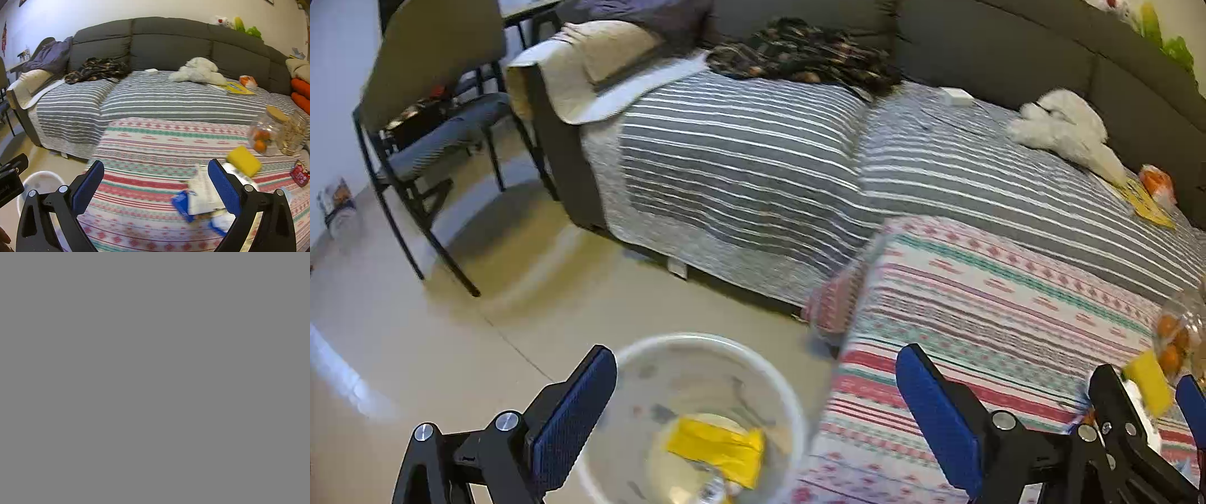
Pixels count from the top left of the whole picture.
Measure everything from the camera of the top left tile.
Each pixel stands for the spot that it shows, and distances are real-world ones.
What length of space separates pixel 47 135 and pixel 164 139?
2.183 feet

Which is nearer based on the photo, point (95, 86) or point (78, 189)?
point (78, 189)

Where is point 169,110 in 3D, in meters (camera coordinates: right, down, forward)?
(0.049, -0.053, 0.429)

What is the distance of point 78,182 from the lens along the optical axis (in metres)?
0.073

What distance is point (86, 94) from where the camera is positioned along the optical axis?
18.92 inches

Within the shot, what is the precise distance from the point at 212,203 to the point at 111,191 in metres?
0.188

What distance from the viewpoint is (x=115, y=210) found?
193mm

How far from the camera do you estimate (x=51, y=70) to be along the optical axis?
64.8 cm

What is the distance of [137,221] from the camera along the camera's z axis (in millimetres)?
179

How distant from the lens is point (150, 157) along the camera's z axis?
30.2cm

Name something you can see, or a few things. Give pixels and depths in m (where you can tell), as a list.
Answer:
- yellow sponge (244,161): 0.244 m
- red wrapper (299,174)
- patterned tablecloth (150,146): 0.331 m
- striped cover (159,96): 0.456 m
- white plush toy (198,70): 0.546 m

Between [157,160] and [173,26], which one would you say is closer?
[157,160]

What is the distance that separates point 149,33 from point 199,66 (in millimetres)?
490

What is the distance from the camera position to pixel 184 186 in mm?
241

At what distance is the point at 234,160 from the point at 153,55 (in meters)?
0.791

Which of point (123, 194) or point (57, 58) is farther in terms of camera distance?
point (57, 58)

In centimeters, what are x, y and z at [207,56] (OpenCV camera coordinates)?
(36.7, -48.7, 75.8)

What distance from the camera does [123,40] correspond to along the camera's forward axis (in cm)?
76.8
